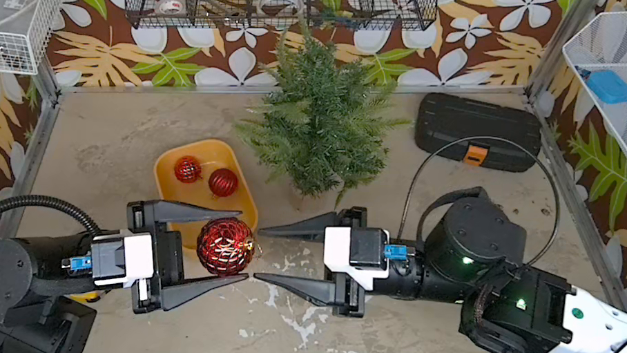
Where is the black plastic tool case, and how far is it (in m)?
(443, 121), 1.101 m
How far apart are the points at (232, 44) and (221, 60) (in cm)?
5.4
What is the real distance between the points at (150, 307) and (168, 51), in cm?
81.7
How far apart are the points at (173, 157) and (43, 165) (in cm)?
29.5
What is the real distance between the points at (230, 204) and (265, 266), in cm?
15.5
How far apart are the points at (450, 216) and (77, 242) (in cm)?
34.4
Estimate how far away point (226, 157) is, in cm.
103.4
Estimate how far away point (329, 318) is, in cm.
88.6
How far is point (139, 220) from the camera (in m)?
0.473
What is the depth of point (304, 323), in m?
0.878
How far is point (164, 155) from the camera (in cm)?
102.5
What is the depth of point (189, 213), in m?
0.468
